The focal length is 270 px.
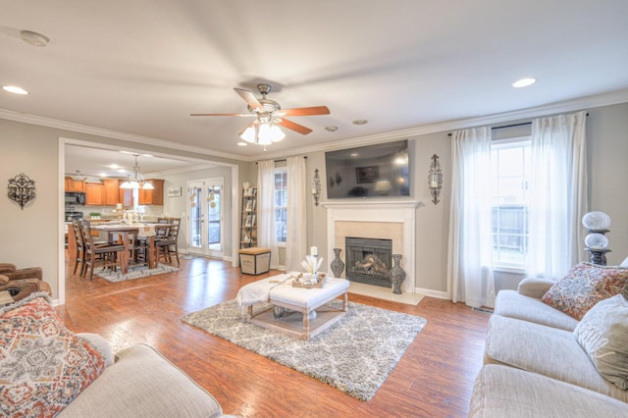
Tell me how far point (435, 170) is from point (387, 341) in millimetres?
2562

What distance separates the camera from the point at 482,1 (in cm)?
158

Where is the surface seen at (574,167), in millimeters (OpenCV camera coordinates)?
(2926, -468, 3072)

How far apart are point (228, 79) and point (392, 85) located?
5.09 feet

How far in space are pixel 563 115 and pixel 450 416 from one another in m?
3.45

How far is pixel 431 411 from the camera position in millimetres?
1812

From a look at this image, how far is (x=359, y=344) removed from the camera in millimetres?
2637

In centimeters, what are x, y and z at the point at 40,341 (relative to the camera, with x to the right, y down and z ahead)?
(-111, 54, 111)

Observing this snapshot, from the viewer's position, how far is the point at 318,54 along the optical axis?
2117mm

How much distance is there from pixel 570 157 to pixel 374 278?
3.01 meters

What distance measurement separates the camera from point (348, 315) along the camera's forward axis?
334 cm

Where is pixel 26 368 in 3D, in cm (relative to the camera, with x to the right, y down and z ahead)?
(-108, 60, 103)

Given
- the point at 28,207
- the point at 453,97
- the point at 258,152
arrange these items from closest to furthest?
the point at 453,97 < the point at 28,207 < the point at 258,152

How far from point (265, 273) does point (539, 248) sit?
4.47m

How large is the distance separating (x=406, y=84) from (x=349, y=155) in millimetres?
2148

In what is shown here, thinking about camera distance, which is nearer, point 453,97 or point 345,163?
point 453,97

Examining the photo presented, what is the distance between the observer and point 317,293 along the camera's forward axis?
2.88 metres

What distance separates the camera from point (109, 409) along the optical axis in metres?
1.03

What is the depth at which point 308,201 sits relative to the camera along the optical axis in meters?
5.45

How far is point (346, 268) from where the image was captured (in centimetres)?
496

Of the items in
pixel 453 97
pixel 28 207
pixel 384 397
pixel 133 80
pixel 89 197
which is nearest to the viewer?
pixel 384 397

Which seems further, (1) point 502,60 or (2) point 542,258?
(2) point 542,258

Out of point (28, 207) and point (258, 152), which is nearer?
point (28, 207)
